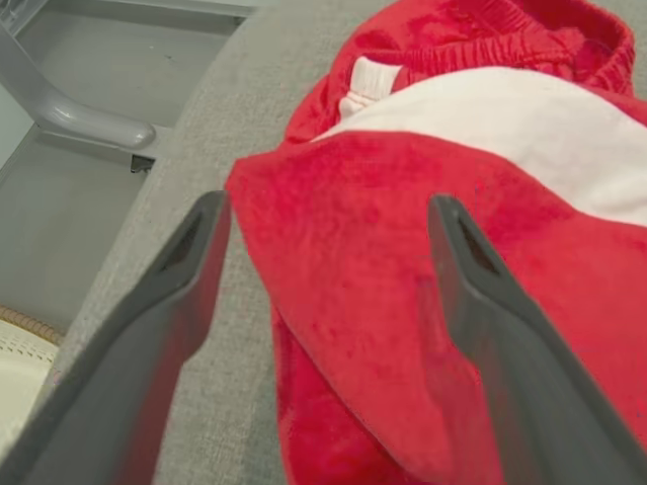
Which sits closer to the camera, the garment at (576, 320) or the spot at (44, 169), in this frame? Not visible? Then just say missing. garment at (576, 320)
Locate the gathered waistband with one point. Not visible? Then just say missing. (526, 26)
